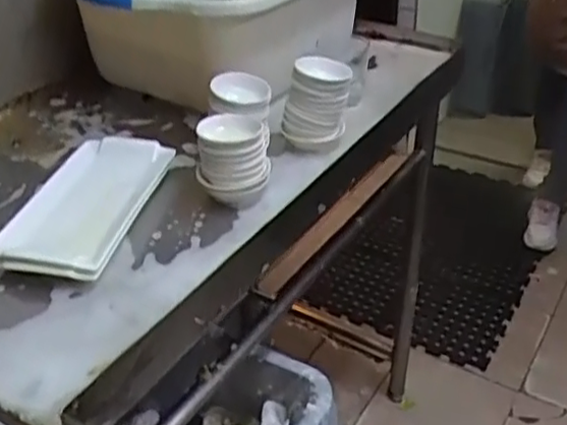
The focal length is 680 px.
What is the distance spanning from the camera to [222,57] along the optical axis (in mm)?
1134

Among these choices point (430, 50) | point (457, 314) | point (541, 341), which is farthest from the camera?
point (457, 314)

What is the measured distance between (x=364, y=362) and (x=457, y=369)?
0.245m

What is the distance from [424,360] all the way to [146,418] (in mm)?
895

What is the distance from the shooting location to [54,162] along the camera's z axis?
909mm

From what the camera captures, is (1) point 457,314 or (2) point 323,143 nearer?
(2) point 323,143

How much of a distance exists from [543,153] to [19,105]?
1.859 m

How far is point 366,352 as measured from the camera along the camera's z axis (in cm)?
176.0

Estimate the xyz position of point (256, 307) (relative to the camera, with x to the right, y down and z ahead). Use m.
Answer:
(-0.070, 0.245, 1.748)

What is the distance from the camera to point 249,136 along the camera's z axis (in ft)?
2.688

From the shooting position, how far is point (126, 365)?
0.597 m

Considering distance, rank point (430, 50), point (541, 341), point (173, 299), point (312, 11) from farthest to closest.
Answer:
point (541, 341)
point (430, 50)
point (312, 11)
point (173, 299)

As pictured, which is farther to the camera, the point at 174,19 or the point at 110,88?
the point at 110,88

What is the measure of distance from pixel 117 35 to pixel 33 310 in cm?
47.3

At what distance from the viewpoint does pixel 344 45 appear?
1.045m

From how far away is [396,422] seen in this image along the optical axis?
158.4 cm

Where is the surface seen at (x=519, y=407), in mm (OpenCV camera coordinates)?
(573, 473, 1614)

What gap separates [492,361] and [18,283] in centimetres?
136.6

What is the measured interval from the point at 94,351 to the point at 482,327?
1429 mm

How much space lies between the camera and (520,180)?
2.436 meters

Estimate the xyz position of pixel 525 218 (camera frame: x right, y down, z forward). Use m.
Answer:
(0.787, 0.018, 2.161)

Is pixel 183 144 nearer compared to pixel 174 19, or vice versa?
pixel 174 19

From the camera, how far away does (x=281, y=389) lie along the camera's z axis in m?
0.953
